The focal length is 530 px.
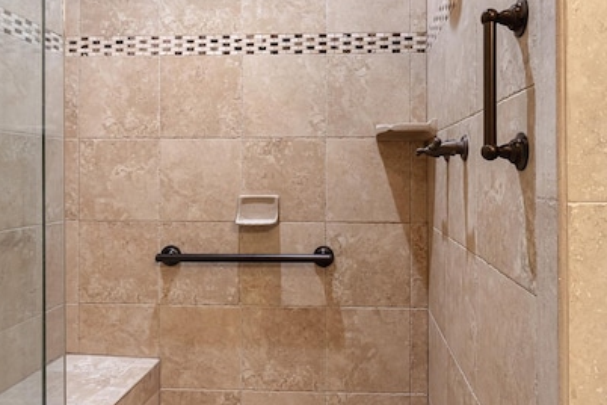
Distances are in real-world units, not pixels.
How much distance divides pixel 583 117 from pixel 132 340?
190 centimetres

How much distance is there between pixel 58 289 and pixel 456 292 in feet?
3.15

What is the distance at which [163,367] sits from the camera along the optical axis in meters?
2.13

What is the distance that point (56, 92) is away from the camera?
1.10m

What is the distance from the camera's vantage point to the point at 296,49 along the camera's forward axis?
6.48ft

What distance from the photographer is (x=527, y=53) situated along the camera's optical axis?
82 centimetres

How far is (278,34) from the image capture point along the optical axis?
1.98m

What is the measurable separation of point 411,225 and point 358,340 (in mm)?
477

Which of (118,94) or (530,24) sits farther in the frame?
(118,94)

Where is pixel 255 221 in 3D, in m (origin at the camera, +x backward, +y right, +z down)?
(-2.01, -0.17, 0.07)

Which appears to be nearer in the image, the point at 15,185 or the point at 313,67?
the point at 15,185

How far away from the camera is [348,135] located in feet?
6.50

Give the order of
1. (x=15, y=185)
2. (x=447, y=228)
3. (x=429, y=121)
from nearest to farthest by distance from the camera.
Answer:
(x=15, y=185) → (x=447, y=228) → (x=429, y=121)

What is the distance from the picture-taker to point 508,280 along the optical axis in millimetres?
940

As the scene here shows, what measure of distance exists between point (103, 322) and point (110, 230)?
0.36 m

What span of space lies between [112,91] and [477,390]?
65.6 inches

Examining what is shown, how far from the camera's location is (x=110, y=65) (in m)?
2.07

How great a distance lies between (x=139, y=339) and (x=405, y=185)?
1.18 meters

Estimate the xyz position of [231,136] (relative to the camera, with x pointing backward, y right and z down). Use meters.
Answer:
(-2.03, -0.27, -0.25)

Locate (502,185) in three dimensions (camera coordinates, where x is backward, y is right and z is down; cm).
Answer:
(-97, 37, -3)

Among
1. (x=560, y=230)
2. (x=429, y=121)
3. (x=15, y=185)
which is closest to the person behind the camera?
(x=560, y=230)

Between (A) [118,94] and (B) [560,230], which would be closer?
(B) [560,230]

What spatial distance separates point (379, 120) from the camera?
1963 millimetres
